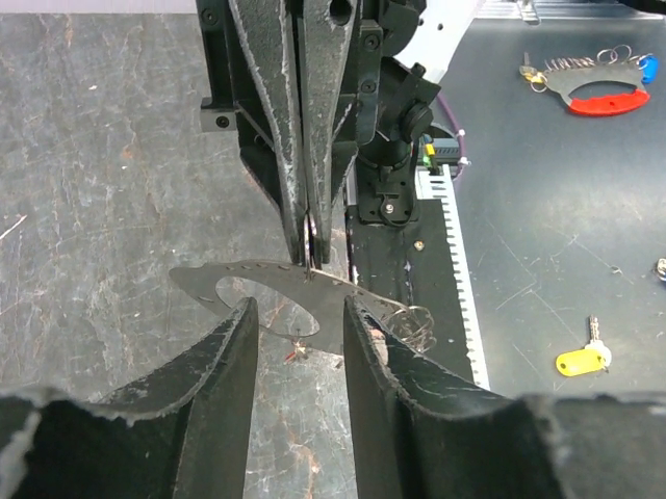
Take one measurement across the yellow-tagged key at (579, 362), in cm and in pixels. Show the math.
Actual size ≈ 4.7 cm
Endpoints: (557, 367), (602, 357)
Apparent size = √((602 − 557)² + (367 − 357)²) = 46 px
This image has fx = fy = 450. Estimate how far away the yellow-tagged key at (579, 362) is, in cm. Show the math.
Distance from the camera = focal length × actual size / apparent size = 450 × 4.7 / 46 = 46.0 cm
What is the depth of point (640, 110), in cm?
60.1
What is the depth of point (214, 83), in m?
0.198
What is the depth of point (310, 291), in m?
0.151
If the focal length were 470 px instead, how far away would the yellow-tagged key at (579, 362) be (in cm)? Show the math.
Distance from the camera = focal length × actual size / apparent size = 470 × 4.7 / 46 = 48.0 cm
